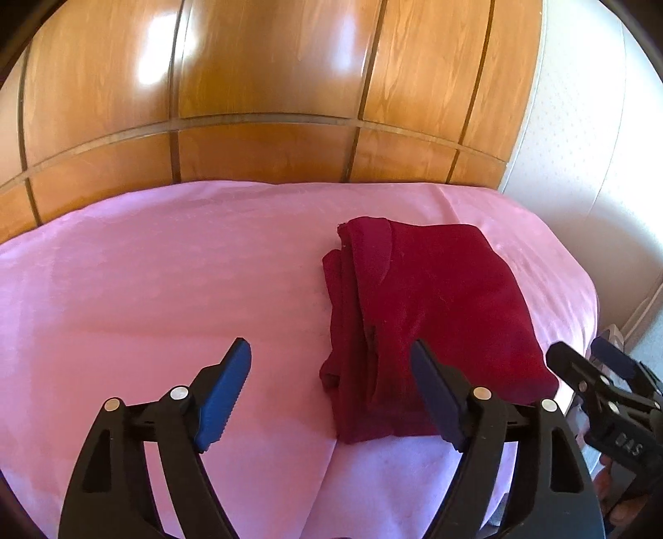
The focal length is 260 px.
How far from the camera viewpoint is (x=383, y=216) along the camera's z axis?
1.420 feet

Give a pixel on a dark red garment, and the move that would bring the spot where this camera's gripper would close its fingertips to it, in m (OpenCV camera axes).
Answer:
(431, 319), offset (0.075, -0.002, 0.051)

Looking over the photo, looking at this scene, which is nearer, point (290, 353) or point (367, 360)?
point (367, 360)

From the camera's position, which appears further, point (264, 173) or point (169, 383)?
point (264, 173)

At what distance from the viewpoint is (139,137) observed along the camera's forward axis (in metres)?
0.32

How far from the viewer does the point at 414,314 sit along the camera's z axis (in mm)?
182

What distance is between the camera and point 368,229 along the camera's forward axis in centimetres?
26.0

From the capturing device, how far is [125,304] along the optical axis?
20.8 cm

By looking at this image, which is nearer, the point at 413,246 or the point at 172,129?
the point at 413,246

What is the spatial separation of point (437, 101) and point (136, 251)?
73.7 centimetres

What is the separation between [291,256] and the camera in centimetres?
31.1

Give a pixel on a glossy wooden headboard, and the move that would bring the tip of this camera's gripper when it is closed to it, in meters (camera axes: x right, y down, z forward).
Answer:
(265, 108), offset (-0.128, -0.358, 0.275)

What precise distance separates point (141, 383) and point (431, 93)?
0.78 m

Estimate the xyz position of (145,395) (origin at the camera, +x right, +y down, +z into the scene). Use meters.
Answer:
(-0.153, 0.097, 0.150)

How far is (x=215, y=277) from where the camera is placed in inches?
10.35

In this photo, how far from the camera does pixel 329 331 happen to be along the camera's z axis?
0.24 metres

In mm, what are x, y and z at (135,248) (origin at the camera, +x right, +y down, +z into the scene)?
(-268, -37, 271)

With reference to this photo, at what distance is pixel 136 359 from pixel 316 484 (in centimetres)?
18.3

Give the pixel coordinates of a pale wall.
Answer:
(589, 137)

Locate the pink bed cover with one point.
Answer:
(166, 282)

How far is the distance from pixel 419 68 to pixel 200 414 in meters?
0.71
